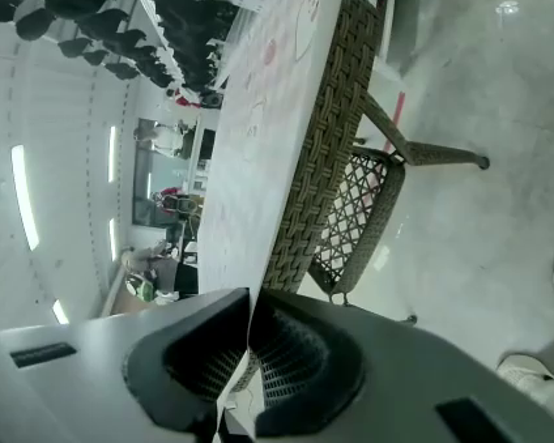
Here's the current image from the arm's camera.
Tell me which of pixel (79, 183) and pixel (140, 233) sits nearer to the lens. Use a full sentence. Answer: Looking at pixel (79, 183) and pixel (140, 233), the camera sits closer to pixel (79, 183).
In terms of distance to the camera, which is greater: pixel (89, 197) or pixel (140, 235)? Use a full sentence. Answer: Checking pixel (89, 197) against pixel (140, 235), the farther from the camera turns out to be pixel (140, 235).
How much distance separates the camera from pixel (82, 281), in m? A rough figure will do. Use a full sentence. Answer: The estimated depth of pixel (82, 281) from the camera is 3.0 meters.
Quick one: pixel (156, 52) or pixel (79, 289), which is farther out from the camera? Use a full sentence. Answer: Checking pixel (79, 289) against pixel (156, 52), the farther from the camera turns out to be pixel (79, 289).
